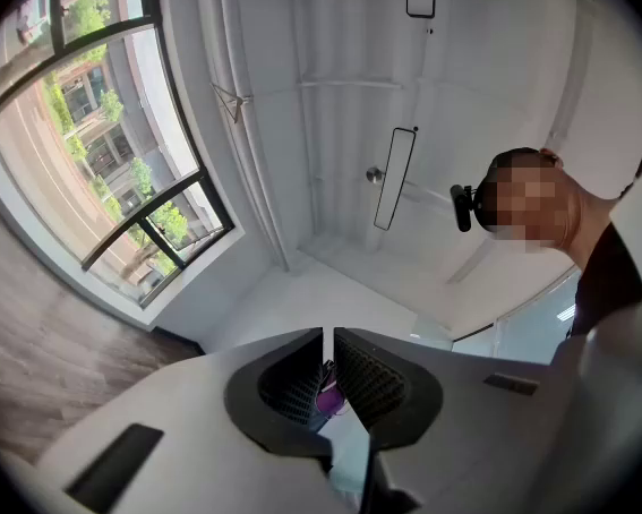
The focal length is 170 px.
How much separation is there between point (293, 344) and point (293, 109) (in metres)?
2.265

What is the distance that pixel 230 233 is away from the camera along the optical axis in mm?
2073

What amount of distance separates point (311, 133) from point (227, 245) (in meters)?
1.815

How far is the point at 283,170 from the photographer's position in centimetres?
195.5

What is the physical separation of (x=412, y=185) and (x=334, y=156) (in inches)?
43.59

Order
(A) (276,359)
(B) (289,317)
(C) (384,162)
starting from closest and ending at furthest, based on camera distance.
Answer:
(A) (276,359) → (C) (384,162) → (B) (289,317)

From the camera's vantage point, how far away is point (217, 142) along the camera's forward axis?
122.1cm

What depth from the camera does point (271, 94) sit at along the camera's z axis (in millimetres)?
1229

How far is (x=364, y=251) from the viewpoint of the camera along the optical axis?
10.215ft

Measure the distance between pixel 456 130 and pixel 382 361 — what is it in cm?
209.0

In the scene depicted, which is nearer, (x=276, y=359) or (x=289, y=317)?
(x=276, y=359)

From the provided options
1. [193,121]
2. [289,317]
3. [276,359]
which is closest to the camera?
[276,359]

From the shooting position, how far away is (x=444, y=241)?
2.130m

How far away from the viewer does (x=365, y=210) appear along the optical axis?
252.5 centimetres

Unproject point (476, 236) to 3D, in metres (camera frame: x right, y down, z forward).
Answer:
(2.031, -0.248, 1.753)

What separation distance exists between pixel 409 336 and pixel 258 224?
2682 millimetres

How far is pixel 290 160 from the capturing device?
194.6cm

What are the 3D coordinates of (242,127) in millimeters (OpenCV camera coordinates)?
(-634, -1025, 1085)

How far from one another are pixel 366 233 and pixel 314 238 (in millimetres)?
1040

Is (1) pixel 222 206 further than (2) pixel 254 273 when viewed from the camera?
No

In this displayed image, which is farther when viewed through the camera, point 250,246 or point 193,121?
point 250,246

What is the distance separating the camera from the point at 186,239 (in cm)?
180.1

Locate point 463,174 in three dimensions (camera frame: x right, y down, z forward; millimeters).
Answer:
(1535, -867, 1382)
